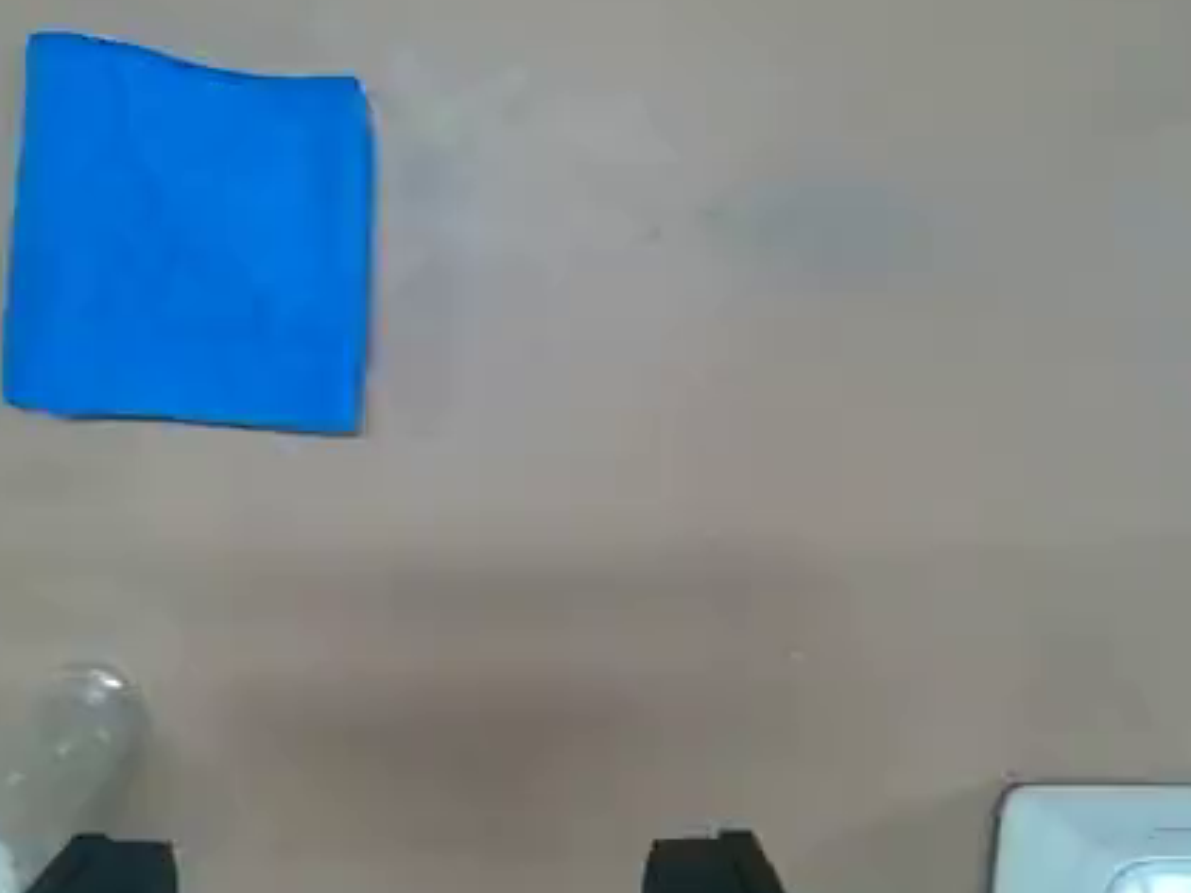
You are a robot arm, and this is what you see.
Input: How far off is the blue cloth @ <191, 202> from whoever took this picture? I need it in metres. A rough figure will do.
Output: 0.56m
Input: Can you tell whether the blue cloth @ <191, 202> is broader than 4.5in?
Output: Yep
